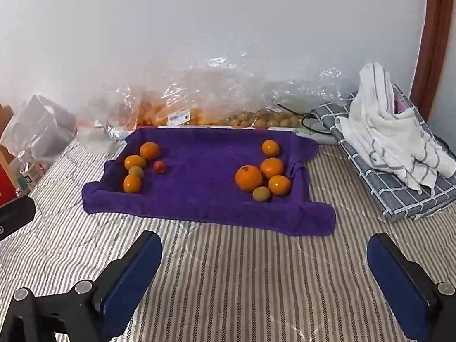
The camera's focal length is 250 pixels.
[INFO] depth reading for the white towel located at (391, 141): 16 in.
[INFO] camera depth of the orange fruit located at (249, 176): 15 in.
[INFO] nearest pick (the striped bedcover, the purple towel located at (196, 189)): The striped bedcover.
